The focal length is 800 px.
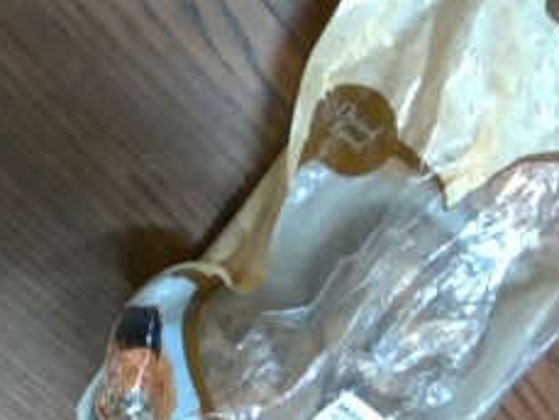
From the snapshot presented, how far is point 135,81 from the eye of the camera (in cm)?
21.0

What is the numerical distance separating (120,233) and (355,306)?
6.8 cm

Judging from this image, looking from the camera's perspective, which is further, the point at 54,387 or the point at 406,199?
the point at 54,387

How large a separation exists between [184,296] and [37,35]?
0.254ft

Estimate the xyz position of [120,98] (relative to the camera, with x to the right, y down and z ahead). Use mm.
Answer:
(-43, -29, 211)

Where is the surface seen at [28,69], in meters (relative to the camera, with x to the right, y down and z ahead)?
(-0.065, -0.037, 0.203)

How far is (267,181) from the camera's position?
0.710 feet

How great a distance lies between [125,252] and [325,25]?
0.269 ft

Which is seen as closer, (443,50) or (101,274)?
(443,50)

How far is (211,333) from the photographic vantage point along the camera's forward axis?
0.686 feet

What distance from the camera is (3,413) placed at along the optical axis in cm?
22.8

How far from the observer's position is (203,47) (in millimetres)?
212

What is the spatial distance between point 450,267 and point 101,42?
0.109m

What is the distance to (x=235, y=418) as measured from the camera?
0.688ft

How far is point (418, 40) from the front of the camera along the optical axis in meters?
0.201

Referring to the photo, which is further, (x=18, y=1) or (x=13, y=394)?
(x=13, y=394)

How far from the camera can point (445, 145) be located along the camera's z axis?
20.2cm

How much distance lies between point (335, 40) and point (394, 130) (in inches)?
1.05

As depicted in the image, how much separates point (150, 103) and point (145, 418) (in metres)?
0.086

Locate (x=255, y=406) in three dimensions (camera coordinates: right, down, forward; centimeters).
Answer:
(-0.7, 5.3, 21.1)

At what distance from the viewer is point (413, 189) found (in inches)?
8.17
